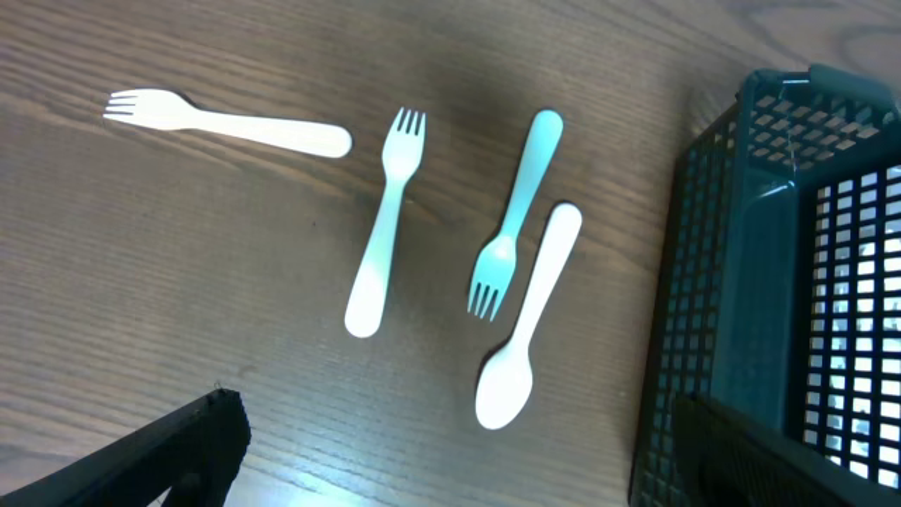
With respect to the fingers, the white spoon at (504, 380) is located on the right.
Relative to the jaws, the side-to-side position of the dark basket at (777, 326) is 23.4 centimetres to the right.
Lining up the fingers on the white fork at (158, 110) means moving them 19.4 centimetres to the left and 2.6 centimetres up.
You point straight at the white utensil handle at (320, 140) after moving 9.0 centimetres to the left and 0.6 centimetres up.
